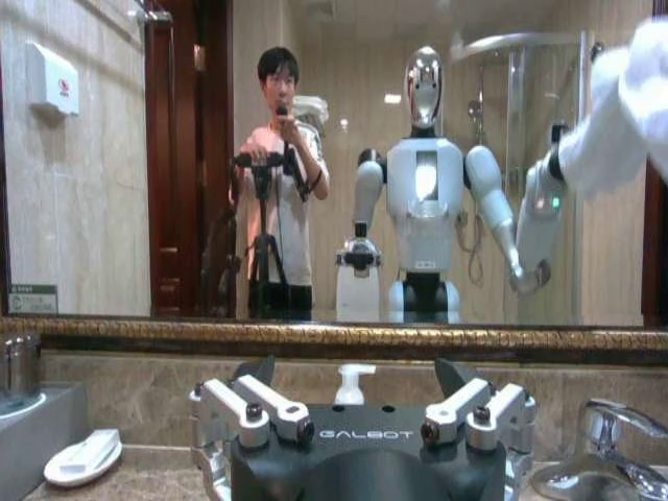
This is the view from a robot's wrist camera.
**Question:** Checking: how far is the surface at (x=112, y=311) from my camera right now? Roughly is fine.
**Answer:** about 1.0 metres

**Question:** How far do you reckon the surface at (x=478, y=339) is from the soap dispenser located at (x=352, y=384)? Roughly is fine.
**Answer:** about 0.2 metres

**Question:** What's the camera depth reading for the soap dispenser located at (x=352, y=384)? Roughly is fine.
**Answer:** about 0.5 metres

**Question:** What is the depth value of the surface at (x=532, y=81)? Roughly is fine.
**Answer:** about 2.2 metres

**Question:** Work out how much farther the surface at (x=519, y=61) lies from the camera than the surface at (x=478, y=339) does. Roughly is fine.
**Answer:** about 1.6 metres

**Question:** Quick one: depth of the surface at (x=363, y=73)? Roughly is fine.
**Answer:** about 2.4 metres

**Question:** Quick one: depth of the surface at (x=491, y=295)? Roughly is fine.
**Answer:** about 2.3 metres

